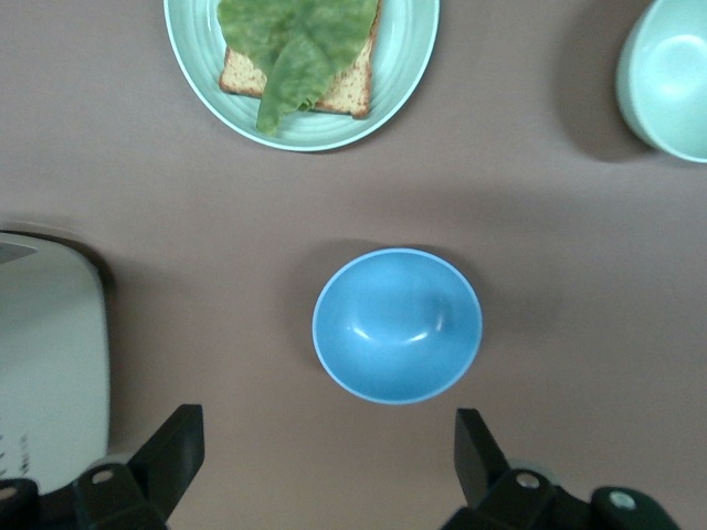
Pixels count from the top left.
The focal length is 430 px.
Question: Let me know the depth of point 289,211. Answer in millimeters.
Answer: 374 millimeters.

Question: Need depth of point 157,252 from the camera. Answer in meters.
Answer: 0.385 meters.

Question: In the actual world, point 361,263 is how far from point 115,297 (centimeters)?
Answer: 23.5 centimeters.

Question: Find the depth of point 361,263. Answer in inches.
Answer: 13.9 inches.

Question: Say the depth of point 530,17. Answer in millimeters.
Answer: 329 millimeters.

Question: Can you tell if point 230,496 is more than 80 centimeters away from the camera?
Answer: No.

